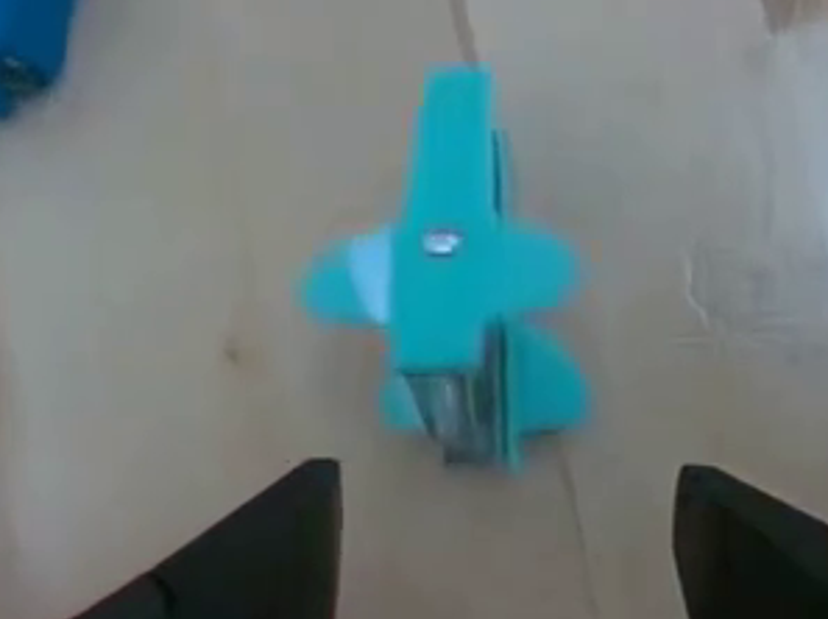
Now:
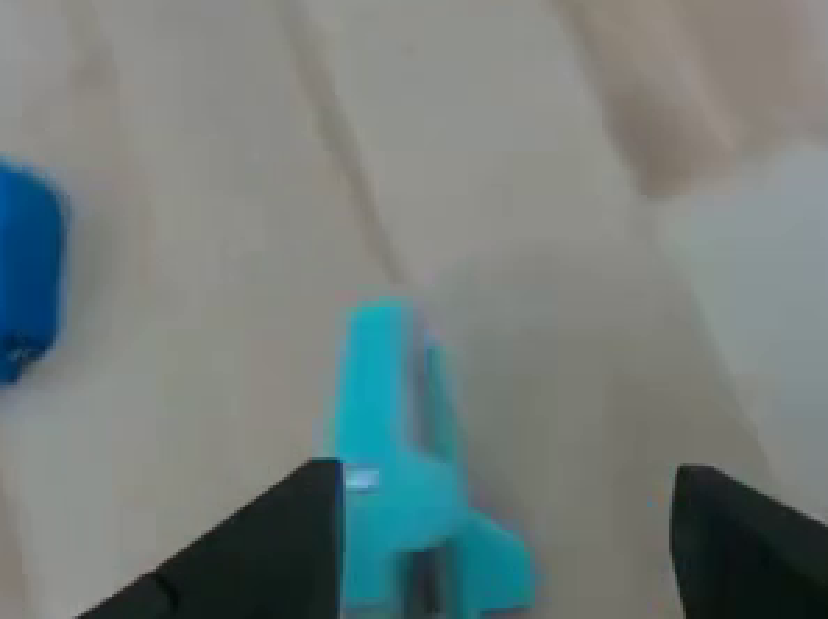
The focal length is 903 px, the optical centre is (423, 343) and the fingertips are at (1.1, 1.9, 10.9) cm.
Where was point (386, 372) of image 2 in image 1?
[486, 132]
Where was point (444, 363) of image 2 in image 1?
[514, 161]
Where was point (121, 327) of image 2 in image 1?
[131, 72]
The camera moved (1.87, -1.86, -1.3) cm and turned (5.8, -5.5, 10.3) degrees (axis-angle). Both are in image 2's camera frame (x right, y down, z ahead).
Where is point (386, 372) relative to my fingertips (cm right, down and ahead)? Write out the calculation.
Same point in image 1: (486, 132)
Lens distortion: small
Corrected for the turn = (486, 132) rotated by (-5.8, 5.5, -10.3) degrees = (541, 209)
Shift in y = 209 − 372 = -163 px
Pixels from centre = 209 − 343 = -134 px
Depth = (focal length × move down − pixels from centre × move ahead) / shift = (903 × (-1.86) − (-134) × (-1.3)) / (-163) = (-1679.58 − 174.2) / (-163) = -1853.78 / (-163) = 11.4 cm
Right of the camera = (x − centre x) × depth / focal length = (386 − 423) × 11.4 / 903 = -0.5 cm
Down from the camera = (y − centre y) × depth / focal length = (372 − 343) × 11.4 / 903 = 0.4 cm
From the fingertips = (right, down, depth) − fingertips = (-0.5, 0.4, 11.4) − (1.1, 1.9, 10.9) = (-1.6, -1.5, 0.5) cm
Between the fingers? maybe
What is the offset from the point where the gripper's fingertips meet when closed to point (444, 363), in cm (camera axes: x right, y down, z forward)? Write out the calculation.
Same point in image 1: (514, 161)
Lens distortion: small
Corrected for the turn = (514, 161) rotated by (-5.8, 5.5, -10.3) degrees = (574, 231)
Shift in y = 231 − 363 = -132 px
Pixels from centre = 231 − 343 = -112 px
Depth = (focal length × move down − pixels from centre × move ahead) / shift = (903 × (-1.86) − (-112) × (-1.3)) / (-132) = (-1679.58 − 145.6) / (-132) = -1825.18 / (-132) = 13.8 cm
Right of the camera = (x − centre x) × depth / focal length = (444 − 423) × 13.8 / 903 = 0.3 cm
Down from the camera = (y − centre y) × depth / focal length = (363 − 343) × 13.8 / 903 = 0.3 cm
From the fingertips = (right, down, depth) − fingertips = (0.3, 0.3, 13.8) − (1.1, 1.9, 10.9) = (-0.8, -1.6, 2.9) cm
Between the fingers? no
